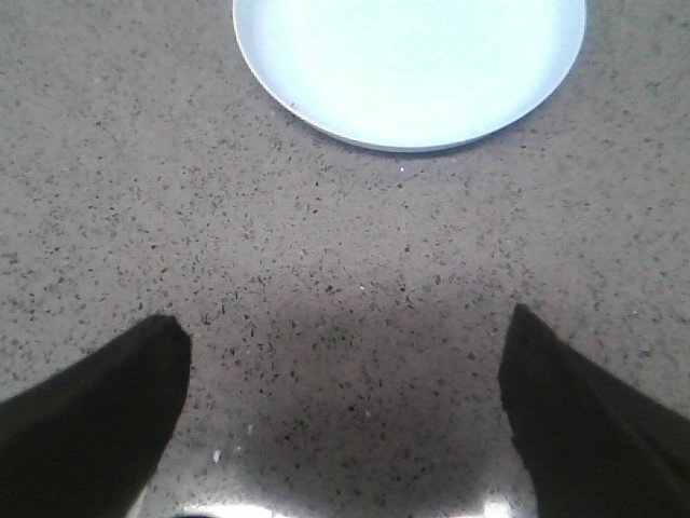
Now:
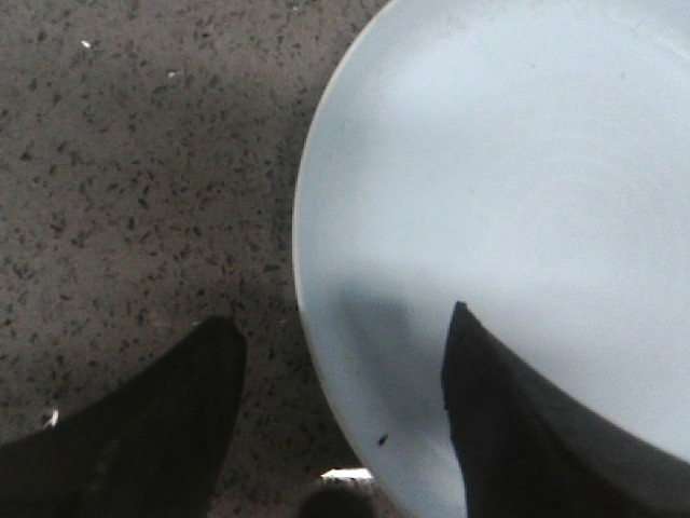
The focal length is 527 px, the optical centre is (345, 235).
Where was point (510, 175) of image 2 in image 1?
out of view
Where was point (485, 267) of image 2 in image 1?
[348, 31]
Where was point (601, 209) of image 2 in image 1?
out of view
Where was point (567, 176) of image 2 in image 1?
out of view
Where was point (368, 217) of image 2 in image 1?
[278, 17]
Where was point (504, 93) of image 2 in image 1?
out of view
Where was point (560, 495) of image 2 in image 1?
on the gripper
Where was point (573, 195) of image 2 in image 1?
out of view
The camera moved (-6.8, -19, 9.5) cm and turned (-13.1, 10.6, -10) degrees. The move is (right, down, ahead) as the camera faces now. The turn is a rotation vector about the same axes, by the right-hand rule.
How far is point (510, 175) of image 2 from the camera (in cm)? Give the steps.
Match in image 1: out of view, so can't triangulate
Depth ≈ 17.2 cm
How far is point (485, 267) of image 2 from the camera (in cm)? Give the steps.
Match in image 1: (348, 31)
Lens distortion: small
Without the rotation = (348, 31) rotated by (13.1, -10.6, 10) degrees = (296, -132)
Disparity in y = -132 - 267 = -399 px
Pixels from centre = -132 - 235 = -367 px
Depth = (focal length × move down - pixels from centre × move ahead) / disparity = (527 × (-19) - (-367) × 9.5) / (-399) = (-10013 - (-3486.5)) / (-399) = -6526.5 / (-399) = 16.4 cm
